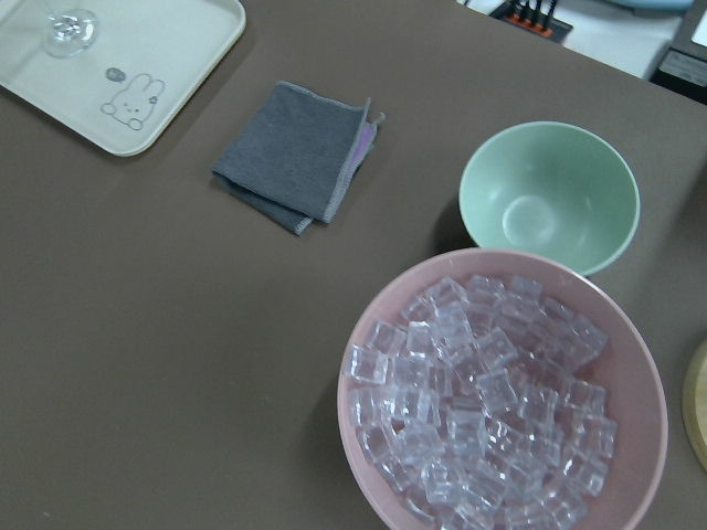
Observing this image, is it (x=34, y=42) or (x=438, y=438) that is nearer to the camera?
(x=438, y=438)

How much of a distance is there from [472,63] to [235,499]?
1.631 feet

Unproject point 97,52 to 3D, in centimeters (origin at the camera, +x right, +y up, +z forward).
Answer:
(-32.3, 26.5, 63.9)

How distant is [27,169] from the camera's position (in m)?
0.58

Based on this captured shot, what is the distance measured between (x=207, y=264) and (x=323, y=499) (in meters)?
0.24

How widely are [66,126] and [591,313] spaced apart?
0.59 meters

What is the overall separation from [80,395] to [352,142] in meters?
0.36

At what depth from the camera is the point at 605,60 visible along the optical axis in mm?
639

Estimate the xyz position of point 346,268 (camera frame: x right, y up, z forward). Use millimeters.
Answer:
(-8, -5, 484)

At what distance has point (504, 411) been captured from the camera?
0.36 m

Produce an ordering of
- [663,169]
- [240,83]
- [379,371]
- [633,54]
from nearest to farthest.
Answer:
[379,371] → [663,169] → [240,83] → [633,54]

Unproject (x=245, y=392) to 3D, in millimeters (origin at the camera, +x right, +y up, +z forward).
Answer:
(-96, -113, 448)

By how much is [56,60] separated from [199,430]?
50.9 cm

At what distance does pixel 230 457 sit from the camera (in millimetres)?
426

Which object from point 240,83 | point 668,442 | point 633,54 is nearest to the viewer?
point 668,442

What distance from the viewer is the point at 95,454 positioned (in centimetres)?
44.1

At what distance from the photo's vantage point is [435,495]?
0.34 m

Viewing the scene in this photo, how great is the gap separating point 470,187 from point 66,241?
0.41 m

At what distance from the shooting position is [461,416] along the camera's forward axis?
1.186ft

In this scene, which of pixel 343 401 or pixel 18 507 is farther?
pixel 18 507

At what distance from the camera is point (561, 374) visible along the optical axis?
36.5cm

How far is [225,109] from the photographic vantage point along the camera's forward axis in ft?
1.91
